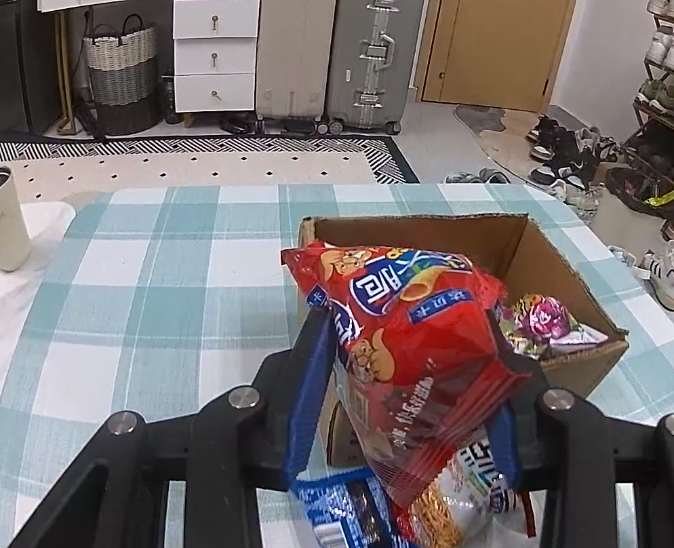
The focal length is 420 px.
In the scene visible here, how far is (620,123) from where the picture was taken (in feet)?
7.682

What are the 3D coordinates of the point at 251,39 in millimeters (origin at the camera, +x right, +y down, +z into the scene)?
(-448, -1097, 1754)

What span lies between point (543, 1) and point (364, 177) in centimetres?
237.5

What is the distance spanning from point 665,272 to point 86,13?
3338 millimetres

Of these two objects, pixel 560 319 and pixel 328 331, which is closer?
pixel 328 331

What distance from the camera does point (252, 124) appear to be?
80.81 inches

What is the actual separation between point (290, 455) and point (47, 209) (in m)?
0.907

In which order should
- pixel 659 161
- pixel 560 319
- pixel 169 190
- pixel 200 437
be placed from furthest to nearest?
1. pixel 659 161
2. pixel 169 190
3. pixel 560 319
4. pixel 200 437

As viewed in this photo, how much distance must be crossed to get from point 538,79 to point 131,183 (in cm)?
319.3

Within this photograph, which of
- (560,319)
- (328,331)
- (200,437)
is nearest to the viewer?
(200,437)

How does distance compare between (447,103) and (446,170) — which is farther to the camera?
(447,103)

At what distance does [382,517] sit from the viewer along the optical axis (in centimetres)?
27.4

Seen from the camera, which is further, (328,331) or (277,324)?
(277,324)

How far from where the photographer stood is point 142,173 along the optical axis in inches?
65.13

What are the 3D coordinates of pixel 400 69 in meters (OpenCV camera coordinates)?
(0.306, -1.048, 1.948)

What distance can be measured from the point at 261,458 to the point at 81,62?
2.771 metres

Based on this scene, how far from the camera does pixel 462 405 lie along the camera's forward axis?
0.297 ft

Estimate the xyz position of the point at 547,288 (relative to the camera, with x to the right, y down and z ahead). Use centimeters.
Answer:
(21.6, 2.0, 39.4)

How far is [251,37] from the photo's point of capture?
1746mm

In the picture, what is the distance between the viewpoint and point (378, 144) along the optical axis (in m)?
2.096

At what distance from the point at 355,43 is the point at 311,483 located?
1.991 metres

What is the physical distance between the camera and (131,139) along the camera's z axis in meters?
1.924

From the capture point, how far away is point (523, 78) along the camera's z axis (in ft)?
9.710
